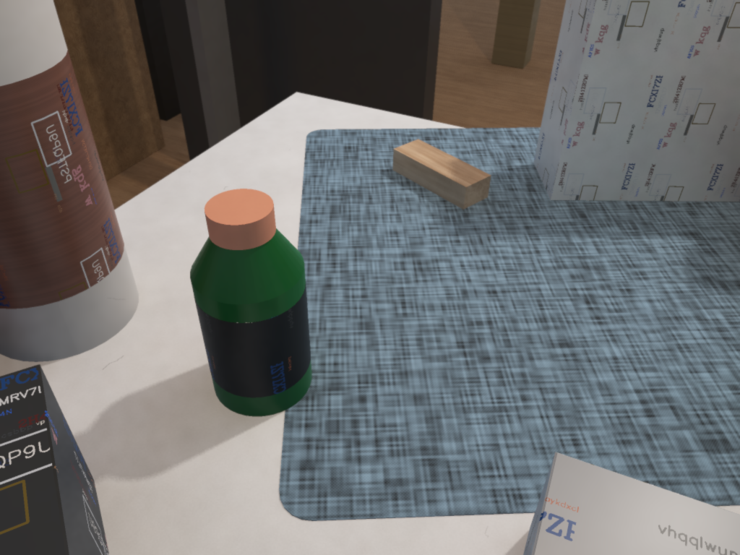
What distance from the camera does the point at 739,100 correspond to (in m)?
0.436

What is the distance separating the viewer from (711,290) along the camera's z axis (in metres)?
0.402

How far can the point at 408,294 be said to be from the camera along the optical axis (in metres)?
0.395

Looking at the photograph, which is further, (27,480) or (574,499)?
(574,499)

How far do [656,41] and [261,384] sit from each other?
0.342 metres

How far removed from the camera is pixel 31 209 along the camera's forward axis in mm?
292

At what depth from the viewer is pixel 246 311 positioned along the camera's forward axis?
0.271m

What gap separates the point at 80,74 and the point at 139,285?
63.15 inches

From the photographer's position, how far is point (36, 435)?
210mm

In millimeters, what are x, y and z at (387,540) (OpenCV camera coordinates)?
(8, 114, 266)

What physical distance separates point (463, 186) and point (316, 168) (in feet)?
0.439

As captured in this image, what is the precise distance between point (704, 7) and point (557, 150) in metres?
0.129

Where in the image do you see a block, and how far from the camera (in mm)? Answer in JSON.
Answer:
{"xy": [441, 173], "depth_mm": 479}

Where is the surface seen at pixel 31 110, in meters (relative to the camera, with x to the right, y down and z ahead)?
(-0.151, -0.075, 0.273)

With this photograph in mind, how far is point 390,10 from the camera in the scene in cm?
141.8

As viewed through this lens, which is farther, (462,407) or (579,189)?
(579,189)

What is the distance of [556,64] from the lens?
1.555 feet

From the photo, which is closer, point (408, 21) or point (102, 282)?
point (102, 282)
